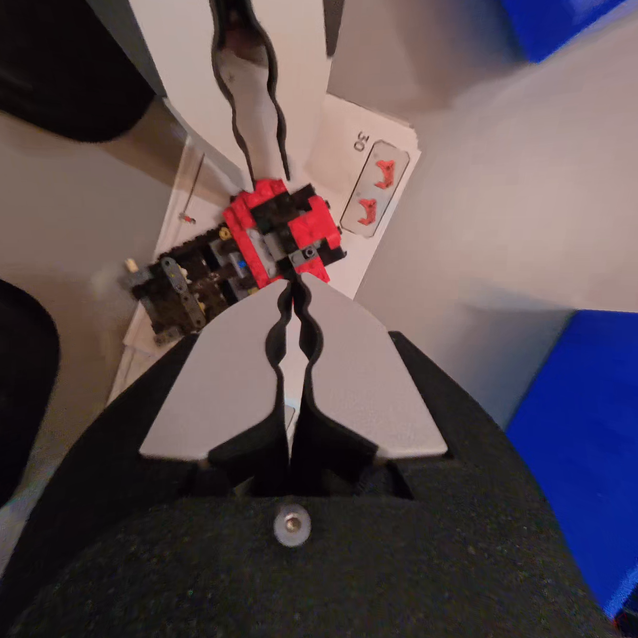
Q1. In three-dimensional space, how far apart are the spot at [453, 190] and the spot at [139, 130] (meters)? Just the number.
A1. 0.197

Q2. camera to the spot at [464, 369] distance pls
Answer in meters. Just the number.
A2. 0.227

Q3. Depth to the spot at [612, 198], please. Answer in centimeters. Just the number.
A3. 20.9

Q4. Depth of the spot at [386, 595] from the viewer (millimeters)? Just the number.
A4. 45

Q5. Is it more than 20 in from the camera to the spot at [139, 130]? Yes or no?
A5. No

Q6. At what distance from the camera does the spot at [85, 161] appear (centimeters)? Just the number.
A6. 18.2

